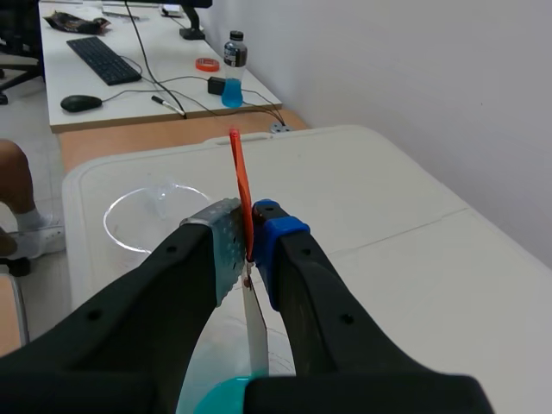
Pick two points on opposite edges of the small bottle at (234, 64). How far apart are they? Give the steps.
Real span: about 22.4 cm
Opposite edges: (233, 107), (236, 31)
Span in pixels = sqrt((236 - 233)^2 + (107 - 31)^2) = 76 px
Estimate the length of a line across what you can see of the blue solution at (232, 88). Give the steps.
Real span: about 8.7 cm
Opposite edges: (232, 78), (232, 107)
Span in pixels = 107 - 78 = 29 px
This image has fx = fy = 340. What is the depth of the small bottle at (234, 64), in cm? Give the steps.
Depth = focal length * real span / span in pixels = 340 * 22.4 / 76 = 100.2 cm
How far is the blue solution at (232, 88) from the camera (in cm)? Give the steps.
Depth = focal length * real span / span in pixels = 340 * 8.7 / 29 = 102.0 cm
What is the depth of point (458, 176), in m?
0.668
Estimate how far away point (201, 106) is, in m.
1.054
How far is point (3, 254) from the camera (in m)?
1.204
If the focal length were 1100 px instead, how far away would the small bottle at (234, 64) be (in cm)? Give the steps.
Depth = focal length * real span / span in pixels = 1100 * 22.4 / 76 = 324.2 cm
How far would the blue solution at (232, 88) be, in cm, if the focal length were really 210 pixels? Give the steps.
Depth = focal length * real span / span in pixels = 210 * 8.7 / 29 = 63.0 cm
